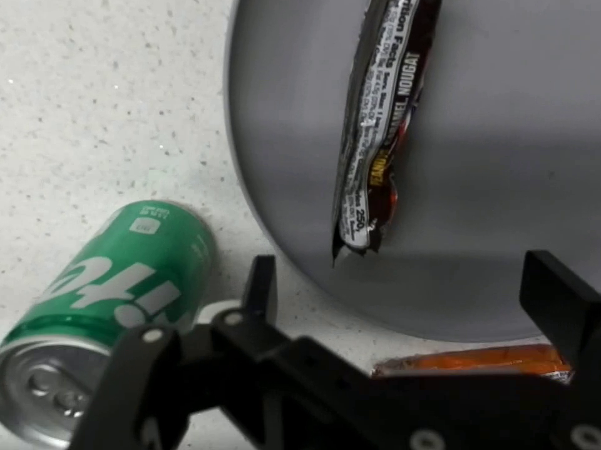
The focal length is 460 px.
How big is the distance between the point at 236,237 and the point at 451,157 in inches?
4.60

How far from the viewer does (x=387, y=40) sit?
167 mm

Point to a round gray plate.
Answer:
(534, 188)

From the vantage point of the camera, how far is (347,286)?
0.814ft

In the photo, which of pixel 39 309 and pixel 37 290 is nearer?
pixel 39 309

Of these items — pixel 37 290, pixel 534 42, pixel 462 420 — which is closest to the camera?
pixel 462 420

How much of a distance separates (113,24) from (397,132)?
128 millimetres

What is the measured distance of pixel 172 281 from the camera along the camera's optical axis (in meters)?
0.183

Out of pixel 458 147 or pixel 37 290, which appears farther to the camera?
pixel 37 290

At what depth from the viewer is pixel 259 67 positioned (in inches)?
7.59

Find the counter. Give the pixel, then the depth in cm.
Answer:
(66,94), 20.7 cm

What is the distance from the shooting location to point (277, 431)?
9.9 cm

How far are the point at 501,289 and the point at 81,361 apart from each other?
0.699ft

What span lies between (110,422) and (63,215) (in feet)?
0.594

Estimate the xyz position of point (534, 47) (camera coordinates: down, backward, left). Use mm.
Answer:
(-78, -197, -103)

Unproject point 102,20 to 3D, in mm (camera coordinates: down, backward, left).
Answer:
(-86, -193, 83)

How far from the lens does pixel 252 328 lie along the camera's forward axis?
0.109 m

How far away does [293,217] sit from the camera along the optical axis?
0.227 meters

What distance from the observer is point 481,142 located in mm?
216
